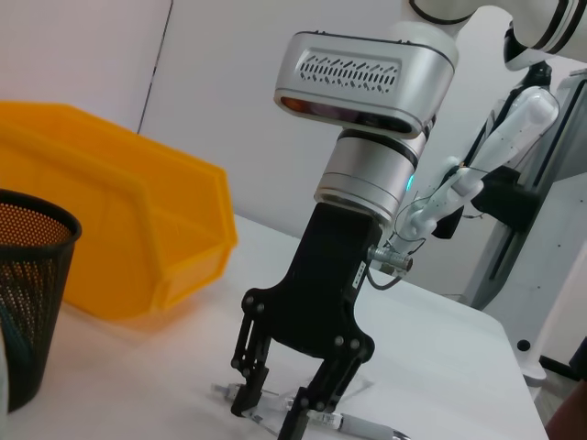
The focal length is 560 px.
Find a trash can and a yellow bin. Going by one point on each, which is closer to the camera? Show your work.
Trash can: at (39, 233), depth ≈ 34.5 cm
Yellow bin: at (163, 213), depth ≈ 53.2 cm
Compare the depths: 34.5 < 53.2
Closer to the camera: trash can
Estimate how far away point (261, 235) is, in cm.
78.2
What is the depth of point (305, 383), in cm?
44.6
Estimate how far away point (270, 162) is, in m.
0.850
